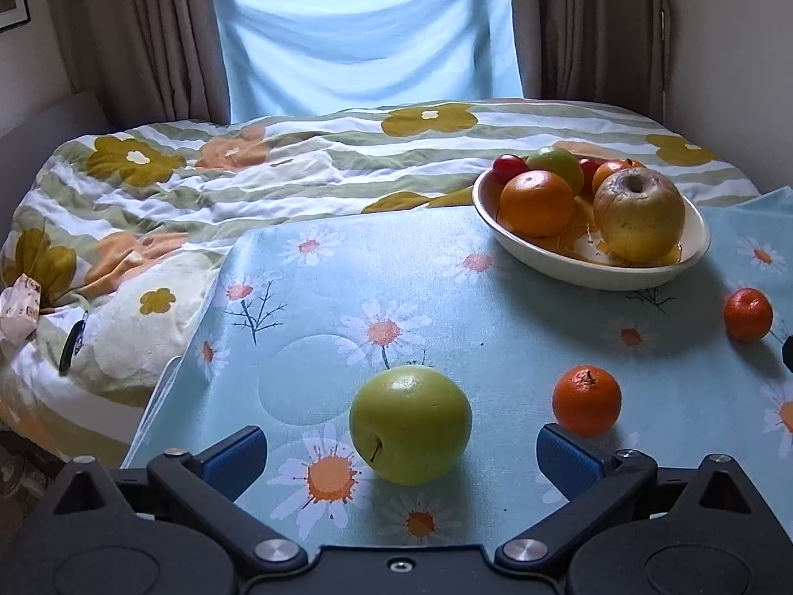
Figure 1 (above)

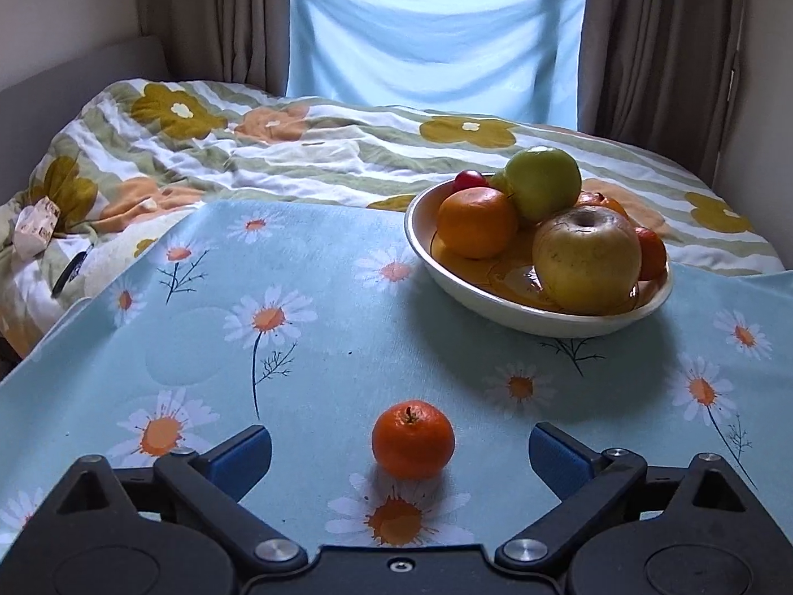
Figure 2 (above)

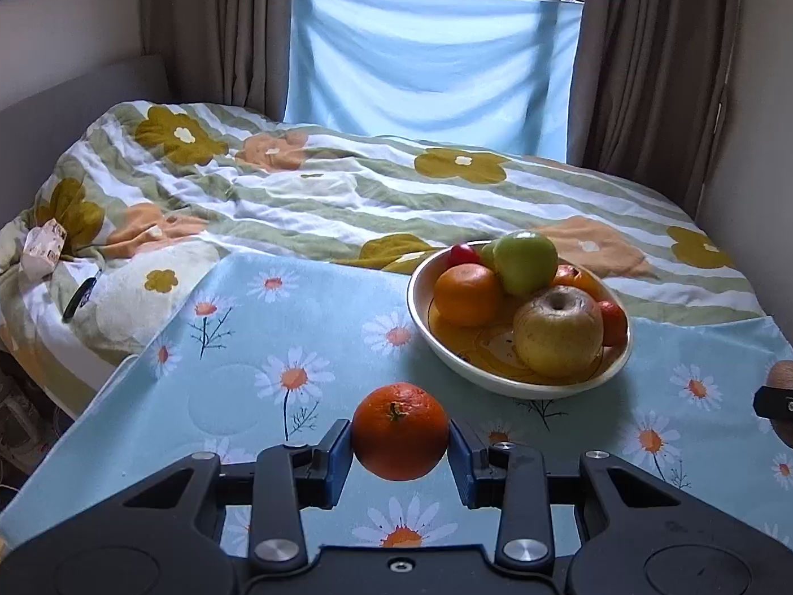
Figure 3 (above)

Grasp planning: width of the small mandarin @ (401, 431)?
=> 1.3 inches
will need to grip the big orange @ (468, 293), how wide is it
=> 2.4 inches
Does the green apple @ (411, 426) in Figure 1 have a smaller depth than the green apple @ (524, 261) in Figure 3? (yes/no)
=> Yes
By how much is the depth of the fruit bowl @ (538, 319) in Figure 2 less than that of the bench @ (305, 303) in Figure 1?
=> 3.2 inches
